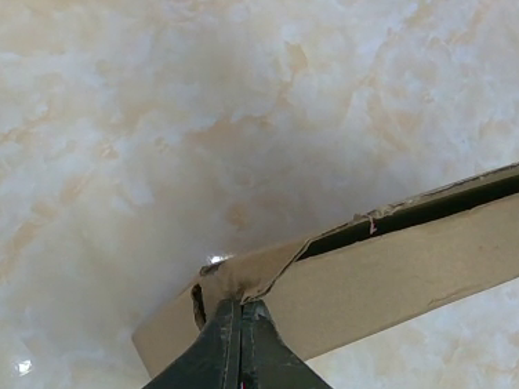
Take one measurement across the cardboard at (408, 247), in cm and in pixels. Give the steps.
Real span ~ 3.7 cm
Edges: (394, 205), (429, 309)
Span in the image = sqrt((429 - 394)**2 + (309 - 205)**2) = 110 px
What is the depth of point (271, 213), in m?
0.312
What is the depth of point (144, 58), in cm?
30.4
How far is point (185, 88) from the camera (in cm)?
30.9
